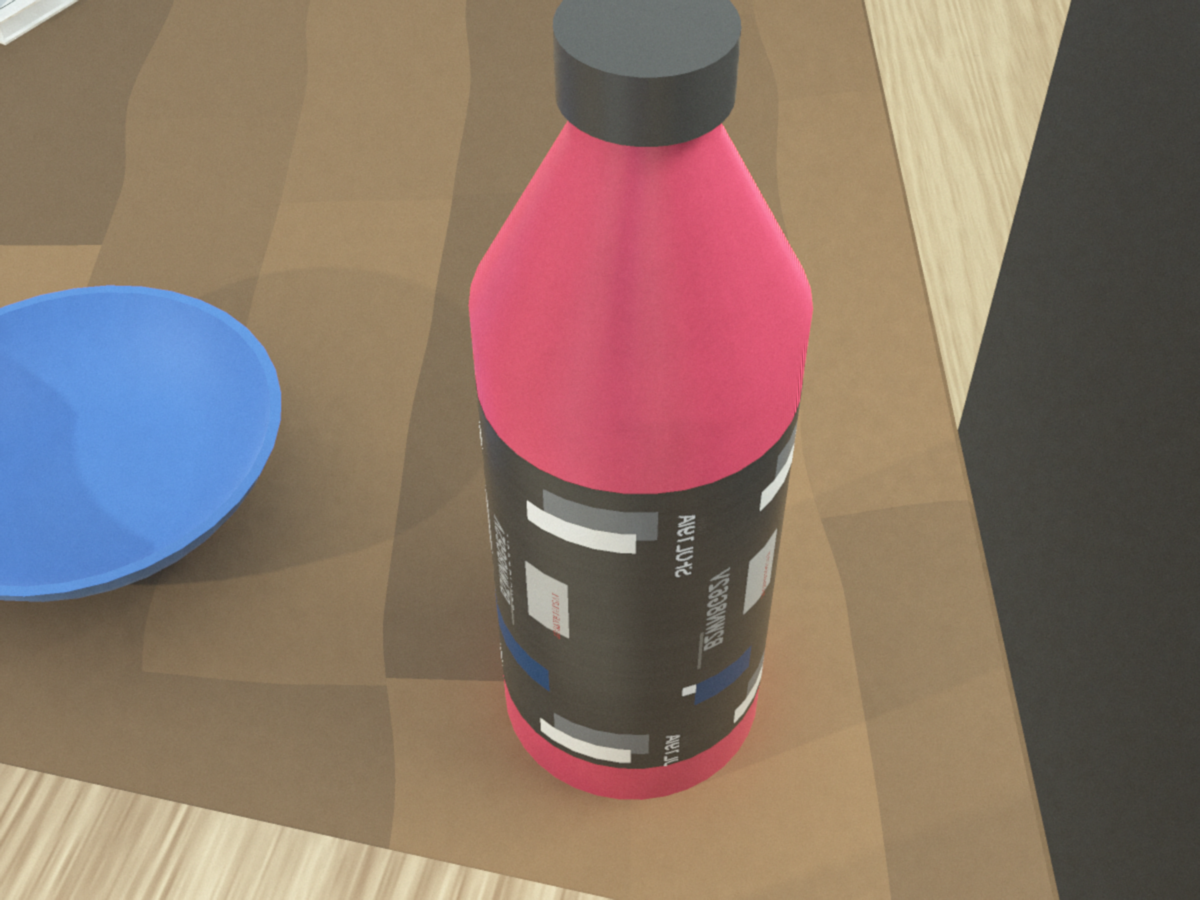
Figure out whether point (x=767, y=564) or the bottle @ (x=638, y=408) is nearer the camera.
The bottle @ (x=638, y=408)
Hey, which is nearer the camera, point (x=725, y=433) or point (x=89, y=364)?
Point (x=725, y=433)
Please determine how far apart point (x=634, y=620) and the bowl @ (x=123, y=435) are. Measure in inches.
7.9 inches
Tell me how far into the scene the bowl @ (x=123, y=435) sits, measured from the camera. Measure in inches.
17.0 inches
